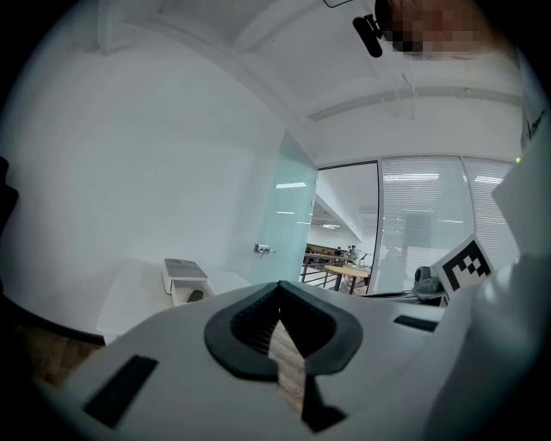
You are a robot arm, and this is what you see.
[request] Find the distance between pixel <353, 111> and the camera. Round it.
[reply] 163 centimeters
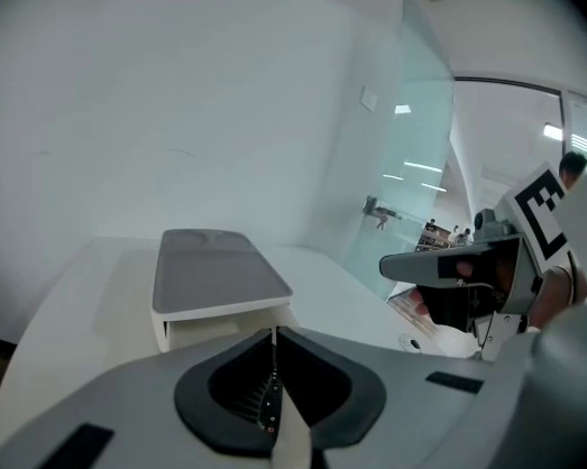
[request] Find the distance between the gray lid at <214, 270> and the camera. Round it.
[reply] 24 centimeters
